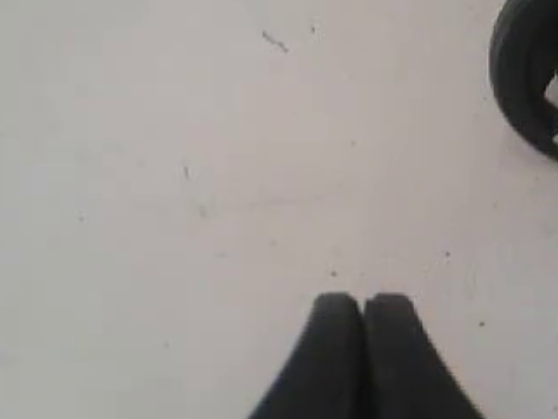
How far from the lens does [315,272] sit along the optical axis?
260mm

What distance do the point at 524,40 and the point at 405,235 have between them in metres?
0.071

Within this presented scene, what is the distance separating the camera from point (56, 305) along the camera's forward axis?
0.818ft

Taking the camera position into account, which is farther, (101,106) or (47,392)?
(101,106)

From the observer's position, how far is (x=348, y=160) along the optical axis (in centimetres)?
28.4

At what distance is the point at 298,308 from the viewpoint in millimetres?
253

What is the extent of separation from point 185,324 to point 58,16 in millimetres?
130

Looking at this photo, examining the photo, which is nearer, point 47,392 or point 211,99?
point 47,392

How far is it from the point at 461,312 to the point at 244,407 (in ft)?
0.230

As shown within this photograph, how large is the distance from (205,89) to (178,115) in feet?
0.049

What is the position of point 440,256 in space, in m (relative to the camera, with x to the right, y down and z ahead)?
(0.050, 0.015, 0.267)

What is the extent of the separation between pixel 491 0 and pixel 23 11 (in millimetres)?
178

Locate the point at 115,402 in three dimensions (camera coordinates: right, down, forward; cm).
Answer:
(-4.2, 5.0, 23.6)

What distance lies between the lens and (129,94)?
0.961 ft

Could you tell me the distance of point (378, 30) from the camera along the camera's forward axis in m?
0.319

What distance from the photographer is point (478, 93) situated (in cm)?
30.5

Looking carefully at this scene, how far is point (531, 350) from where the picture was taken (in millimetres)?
251

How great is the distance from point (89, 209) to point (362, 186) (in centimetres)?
8.5

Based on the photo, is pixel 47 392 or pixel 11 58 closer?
pixel 47 392

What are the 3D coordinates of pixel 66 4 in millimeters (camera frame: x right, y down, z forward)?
(-77, -75, 314)

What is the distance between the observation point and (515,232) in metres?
0.273
